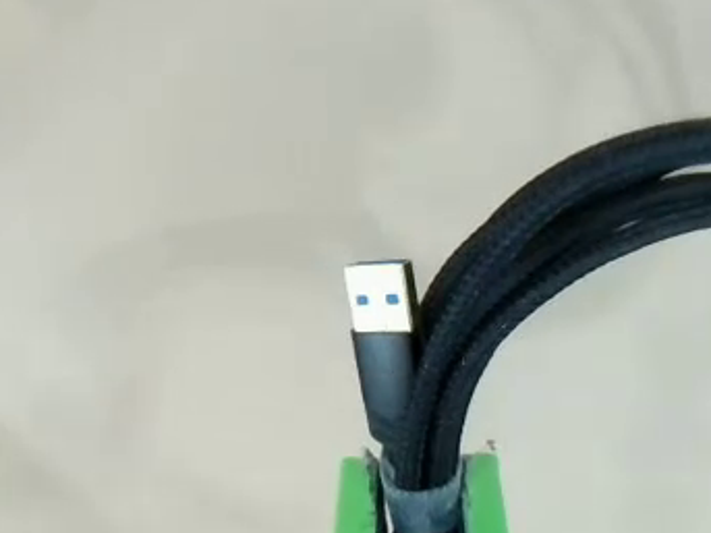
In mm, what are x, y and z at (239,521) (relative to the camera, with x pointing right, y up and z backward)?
(-55, -116, -328)

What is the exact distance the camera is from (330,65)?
28.2 centimetres

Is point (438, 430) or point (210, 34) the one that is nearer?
point (438, 430)

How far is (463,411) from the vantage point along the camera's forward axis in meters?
0.14

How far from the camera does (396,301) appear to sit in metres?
0.13

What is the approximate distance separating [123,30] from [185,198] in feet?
0.24

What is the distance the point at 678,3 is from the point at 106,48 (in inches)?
9.01

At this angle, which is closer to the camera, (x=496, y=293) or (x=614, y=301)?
(x=496, y=293)

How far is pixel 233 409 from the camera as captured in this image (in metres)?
0.32

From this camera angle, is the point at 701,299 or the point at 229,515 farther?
the point at 229,515

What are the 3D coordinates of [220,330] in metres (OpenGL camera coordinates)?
(-0.056, -0.026, -0.309)

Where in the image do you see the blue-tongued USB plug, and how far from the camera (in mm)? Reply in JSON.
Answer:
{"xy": [378, 307], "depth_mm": 128}

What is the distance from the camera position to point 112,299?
31.1cm

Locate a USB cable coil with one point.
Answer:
(448, 359)

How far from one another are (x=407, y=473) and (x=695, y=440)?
219 millimetres

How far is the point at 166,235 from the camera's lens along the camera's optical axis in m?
0.30

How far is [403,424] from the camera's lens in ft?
0.44

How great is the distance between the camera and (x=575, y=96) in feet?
0.91

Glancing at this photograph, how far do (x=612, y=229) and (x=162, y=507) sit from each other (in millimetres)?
272
